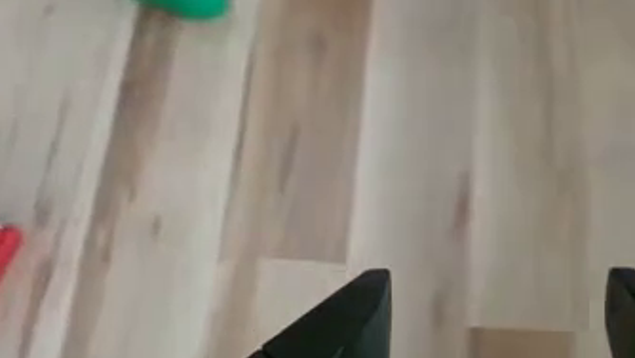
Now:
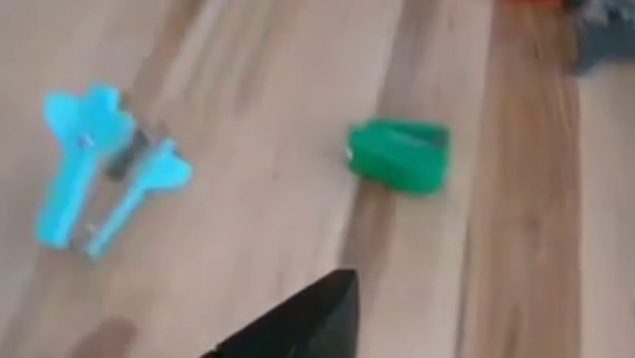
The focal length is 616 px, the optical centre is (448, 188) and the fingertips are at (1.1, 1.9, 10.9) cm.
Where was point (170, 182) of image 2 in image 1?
out of view
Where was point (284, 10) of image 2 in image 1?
out of view
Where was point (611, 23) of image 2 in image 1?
out of view
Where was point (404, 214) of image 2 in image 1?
[185, 39]
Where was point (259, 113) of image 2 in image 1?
out of view
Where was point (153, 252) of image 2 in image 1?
out of view
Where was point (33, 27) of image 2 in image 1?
out of view
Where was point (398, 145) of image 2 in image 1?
out of view
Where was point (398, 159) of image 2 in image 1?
out of view
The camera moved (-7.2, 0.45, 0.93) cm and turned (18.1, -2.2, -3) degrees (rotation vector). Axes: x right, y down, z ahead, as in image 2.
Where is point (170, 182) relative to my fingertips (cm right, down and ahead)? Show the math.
Match in image 1: out of view, so can't triangulate
Depth by eye ≈ 22.5 cm
Right of the camera = (x - centre x) * depth / focal length = (170 - 448) * 22.5 / 616 = -10.2 cm
Down from the camera = (y - centre y) * depth / focal length = (182 - 188) * 22.5 / 616 = -0.2 cm
Offset = (right, down, depth) - fingertips = (-10.2, -0.2, 22.5) - (1.1, 1.9, 10.9) = (-11.3, -2.1, 11.6) cm
Between the fingers? no
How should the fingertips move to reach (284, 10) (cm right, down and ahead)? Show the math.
Match in image 1: out of view, so can't triangulate
Depth by eye ≈ 28.4 cm
Right of the camera = (x - centre x) * depth / focal length = (284 - 448) * 28.4 / 616 = -7.6 cm
Down from the camera = (y - centre y) * depth / focal length = (10 - 188) * 28.4 / 616 = -8.2 cm
Offset = (right, down, depth) - fingertips = (-7.6, -8.2, 28.4) - (1.1, 1.9, 10.9) = (-8.7, -10.1, 17.5) cm
Between the fingers? no
